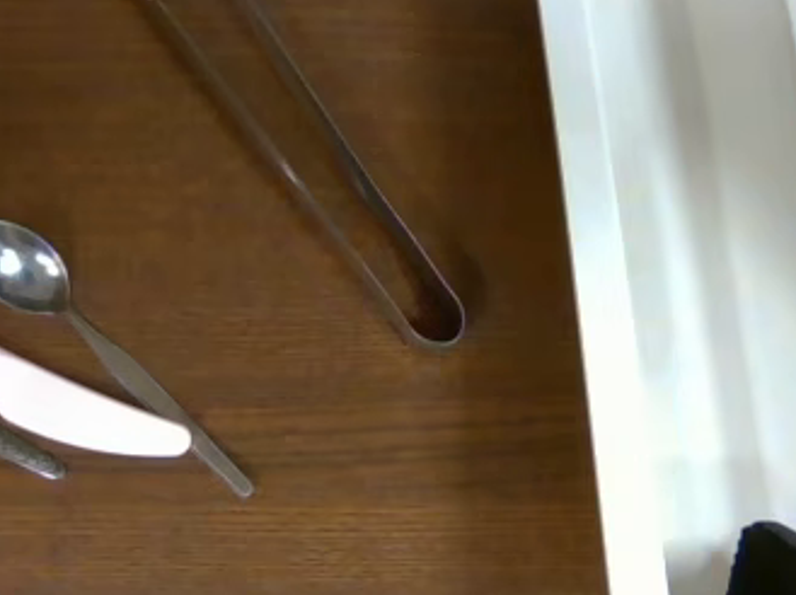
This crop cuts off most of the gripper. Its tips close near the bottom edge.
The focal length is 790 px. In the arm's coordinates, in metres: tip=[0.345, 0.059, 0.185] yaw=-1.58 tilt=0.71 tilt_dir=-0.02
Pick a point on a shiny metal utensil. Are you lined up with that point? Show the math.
Shiny metal utensil: at (436, 330)
Going straight down, the gripper lands at: (355, 519)
Error right in the picture: about 0.030 m
Error up in the picture: about 0.069 m
Picture right, in the arm's axes = (cos(yaw), sin(yaw)) = (cos(-1.58), sin(-1.58)) = (-0.009, -1.000)
Picture up, in the arm's axes = (-sin(yaw), cos(yaw)) = (1.000, -0.009)
Move = error right * picture right + error up * picture up = 0.030 * (-0.009, -1.000) + 0.069 * (1.000, -0.009) = (0.069, -0.031) m
New position = tip + move = (0.345, 0.059) + (0.069, -0.031) = (0.414, 0.028) m
Distance to move = sqrt(0.069^2 + (-0.031)^2) = 0.076 m
Lined up (within 0.02 m)? 0.076 >= 0.02, so no
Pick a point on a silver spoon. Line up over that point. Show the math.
Silver spoon: at (15, 262)
Going straight down, the gripper lands at: (355, 519)
Error right in the picture: about -0.124 m
Error up in the picture: about 0.088 m
Picture right, in the arm's axes = (cos(yaw), sin(yaw)) = (cos(-1.58), sin(-1.58)) = (-0.009, -1.000)
Picture up, in the arm's axes = (-sin(yaw), cos(yaw)) = (1.000, -0.009)
Move = error right * picture right + error up * picture up = -0.124 * (-0.009, -1.000) + 0.088 * (1.000, -0.009) = (0.089, 0.123) m
New position = tip + move = (0.345, 0.059) + (0.089, 0.123) = (0.434, 0.182) m
Distance to move = sqrt(0.089^2 + 0.123^2) = 0.152 m
Lined up before moving (within 0.02 m)? 0.152 >= 0.02, so no
